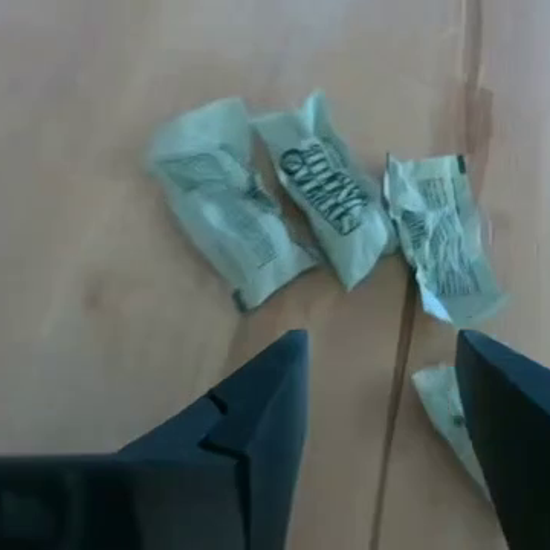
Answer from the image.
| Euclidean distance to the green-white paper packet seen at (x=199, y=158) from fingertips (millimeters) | 75 |
